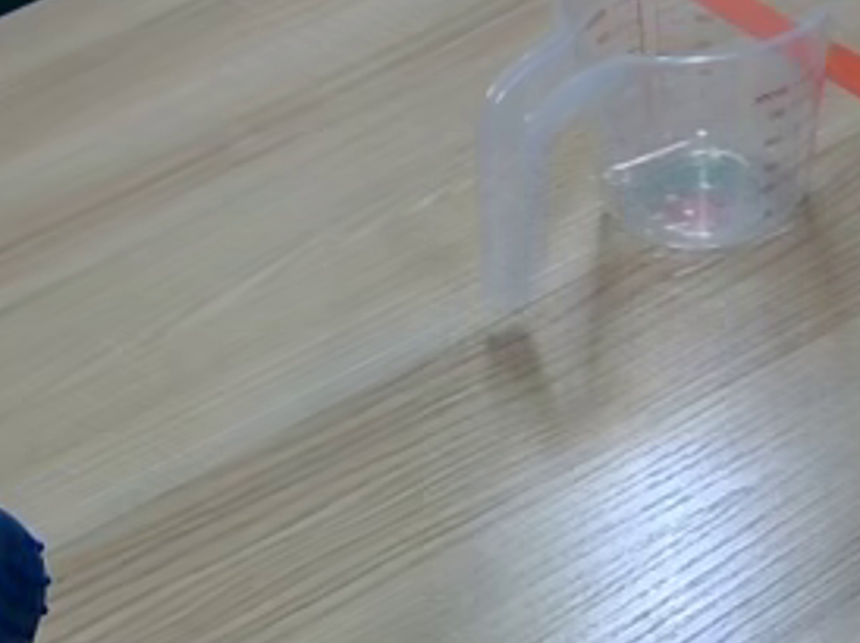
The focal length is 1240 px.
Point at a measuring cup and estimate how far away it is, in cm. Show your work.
Pixel: (698, 105)
Endpoints: (485, 117), (817, 105)
Size in the image = √((817 − 485)² + (117 − 105)²) = 332 px
True size ≈ 11.0 cm
Depth = focal length × true size / size in the image = 1240 × 11.0 / 332 = 41.1 cm
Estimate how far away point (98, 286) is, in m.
0.493
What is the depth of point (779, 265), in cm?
42.9
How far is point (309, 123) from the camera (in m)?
0.539
